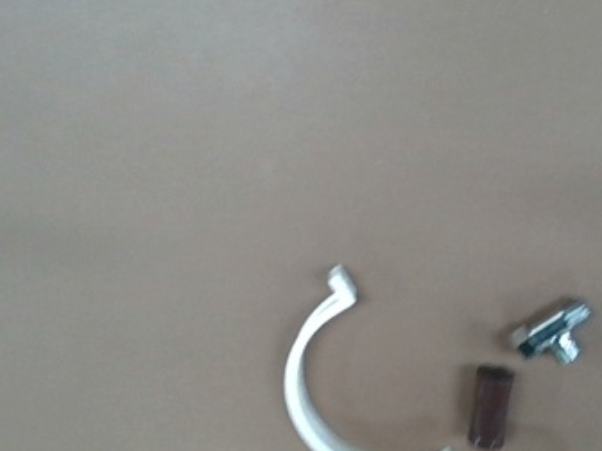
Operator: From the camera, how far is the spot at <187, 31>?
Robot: 51.7 cm
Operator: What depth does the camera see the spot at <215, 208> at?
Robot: 53.8 cm
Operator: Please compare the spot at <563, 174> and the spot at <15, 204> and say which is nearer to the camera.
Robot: the spot at <563, 174>
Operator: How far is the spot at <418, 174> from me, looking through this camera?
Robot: 50.4 cm
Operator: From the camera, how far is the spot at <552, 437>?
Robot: 52.1 cm
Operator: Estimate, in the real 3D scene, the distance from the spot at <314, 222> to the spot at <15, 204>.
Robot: 23.0 cm
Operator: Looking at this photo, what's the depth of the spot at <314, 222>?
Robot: 52.6 cm
